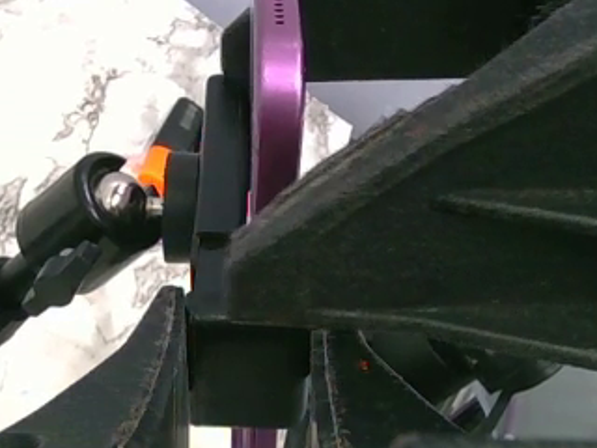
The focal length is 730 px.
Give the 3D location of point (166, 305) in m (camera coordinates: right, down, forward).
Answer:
(-0.023, 0.014, 0.129)

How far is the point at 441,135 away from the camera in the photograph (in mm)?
94

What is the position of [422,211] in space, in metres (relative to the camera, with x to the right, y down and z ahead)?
(0.017, -0.002, 0.101)

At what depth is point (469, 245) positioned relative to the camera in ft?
0.343

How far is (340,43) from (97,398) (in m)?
0.123

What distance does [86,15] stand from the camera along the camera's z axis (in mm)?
552

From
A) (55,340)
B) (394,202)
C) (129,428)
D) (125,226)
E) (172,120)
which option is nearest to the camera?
(129,428)

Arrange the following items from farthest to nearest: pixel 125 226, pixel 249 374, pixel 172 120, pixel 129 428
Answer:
pixel 172 120, pixel 125 226, pixel 249 374, pixel 129 428

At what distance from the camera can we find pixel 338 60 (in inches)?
7.42

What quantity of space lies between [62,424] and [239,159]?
0.259 feet

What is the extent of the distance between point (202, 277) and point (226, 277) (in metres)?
0.022

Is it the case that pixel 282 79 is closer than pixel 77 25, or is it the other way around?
pixel 282 79

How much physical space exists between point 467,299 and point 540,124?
3.1cm

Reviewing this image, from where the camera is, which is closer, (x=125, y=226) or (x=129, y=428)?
(x=129, y=428)

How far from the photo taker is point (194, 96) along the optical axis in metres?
0.578

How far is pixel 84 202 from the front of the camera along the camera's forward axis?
16.3 cm

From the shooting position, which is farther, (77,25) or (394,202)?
(77,25)

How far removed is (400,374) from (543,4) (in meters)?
0.329

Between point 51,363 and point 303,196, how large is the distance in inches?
11.77

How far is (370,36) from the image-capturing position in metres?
0.185

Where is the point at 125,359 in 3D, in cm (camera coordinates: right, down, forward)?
(-2.4, 1.9, 10.2)

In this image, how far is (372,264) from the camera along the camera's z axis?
106mm

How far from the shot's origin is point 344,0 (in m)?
0.178
